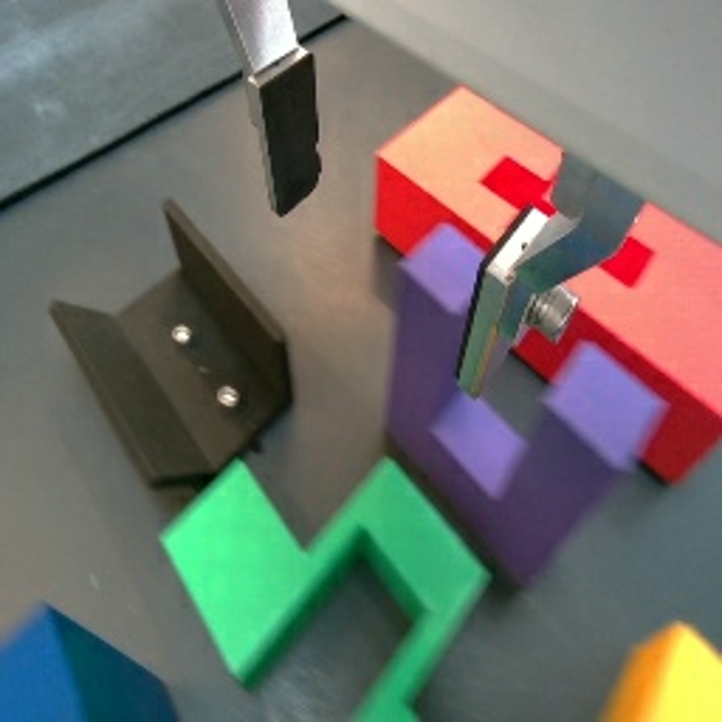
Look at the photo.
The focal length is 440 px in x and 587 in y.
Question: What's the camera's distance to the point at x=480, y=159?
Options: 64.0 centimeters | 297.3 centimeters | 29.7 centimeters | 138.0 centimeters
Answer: 29.7 centimeters

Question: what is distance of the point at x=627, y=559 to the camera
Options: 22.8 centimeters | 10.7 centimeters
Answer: 22.8 centimeters

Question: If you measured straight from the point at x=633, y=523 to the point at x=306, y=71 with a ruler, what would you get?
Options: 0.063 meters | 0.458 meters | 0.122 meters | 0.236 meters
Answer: 0.236 meters

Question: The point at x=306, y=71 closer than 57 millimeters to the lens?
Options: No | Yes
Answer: No

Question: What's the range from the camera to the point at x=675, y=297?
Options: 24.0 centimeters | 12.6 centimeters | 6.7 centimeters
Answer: 24.0 centimeters

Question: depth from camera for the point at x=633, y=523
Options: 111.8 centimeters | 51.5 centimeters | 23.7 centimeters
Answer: 23.7 centimeters

